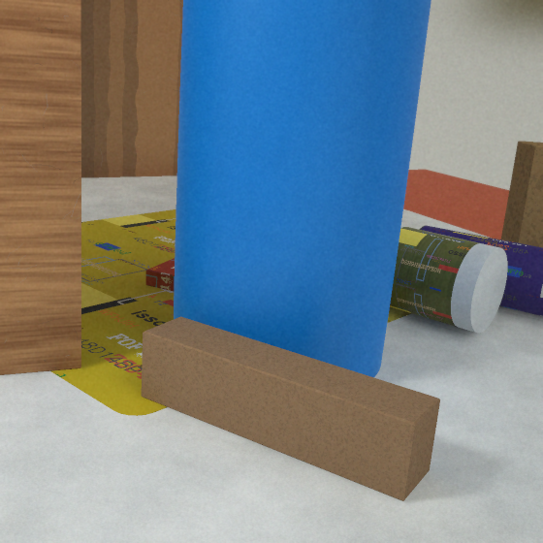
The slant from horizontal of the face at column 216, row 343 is 0 degrees.
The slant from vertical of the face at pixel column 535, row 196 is 0 degrees.
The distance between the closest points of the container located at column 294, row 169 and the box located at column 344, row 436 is 0.007 m.
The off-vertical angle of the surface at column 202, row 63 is 0 degrees.
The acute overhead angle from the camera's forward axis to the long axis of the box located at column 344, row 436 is 59 degrees.
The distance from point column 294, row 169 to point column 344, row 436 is 0.135 m.
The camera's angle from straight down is 73 degrees.
